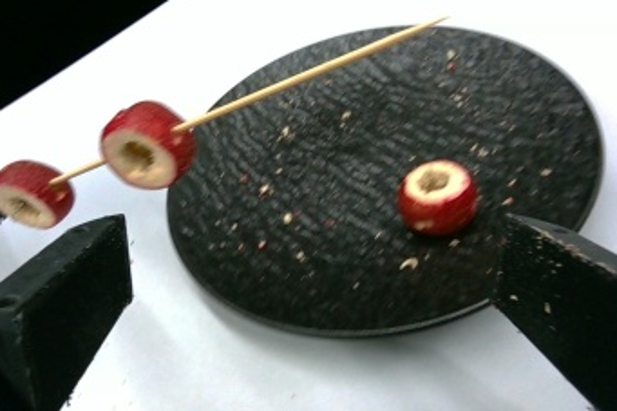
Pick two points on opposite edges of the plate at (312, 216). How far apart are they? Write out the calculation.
Physical size ≈ 18.6 cm
Edges: (196, 278), (592, 110)
Size in pixels = √((592 − 196)² + (278 − 110)²) = 430 px
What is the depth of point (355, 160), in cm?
21.1
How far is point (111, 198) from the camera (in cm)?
27.7
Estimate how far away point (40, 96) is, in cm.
44.7
